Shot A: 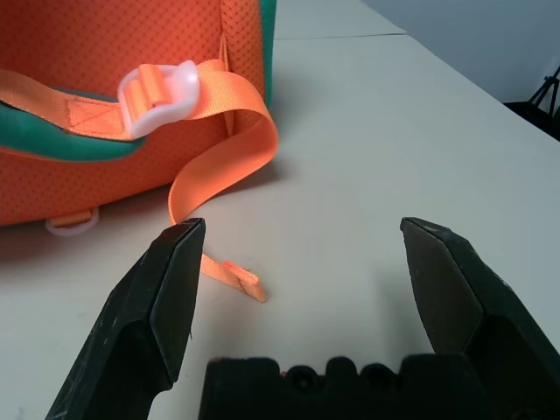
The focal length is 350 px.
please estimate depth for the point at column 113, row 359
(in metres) ~0.071 meters
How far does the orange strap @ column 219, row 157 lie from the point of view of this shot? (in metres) ~0.220 meters
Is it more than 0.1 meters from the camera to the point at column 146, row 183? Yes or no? Yes
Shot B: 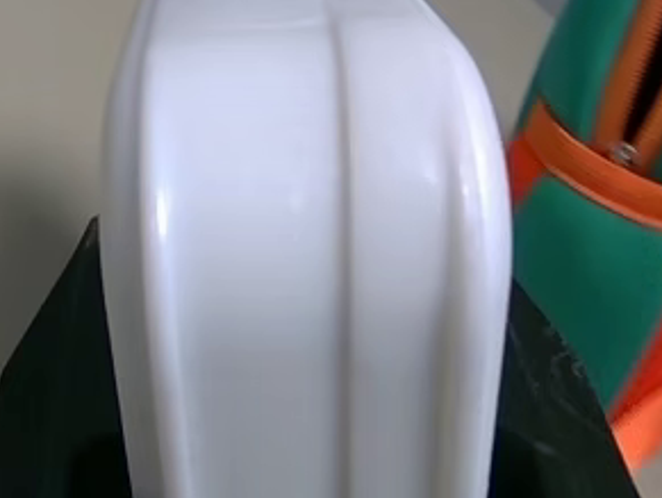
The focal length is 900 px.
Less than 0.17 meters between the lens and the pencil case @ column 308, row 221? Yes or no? Yes
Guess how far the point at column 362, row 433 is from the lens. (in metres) ~0.073 meters
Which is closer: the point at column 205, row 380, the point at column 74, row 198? The point at column 205, row 380
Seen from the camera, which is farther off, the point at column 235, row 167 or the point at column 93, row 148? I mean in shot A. The point at column 235, row 167
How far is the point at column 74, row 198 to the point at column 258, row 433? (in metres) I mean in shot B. ~0.258 meters
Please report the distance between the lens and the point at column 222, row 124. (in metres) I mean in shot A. ~0.216 meters
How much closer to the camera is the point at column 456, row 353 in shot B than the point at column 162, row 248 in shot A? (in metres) 0.029 meters
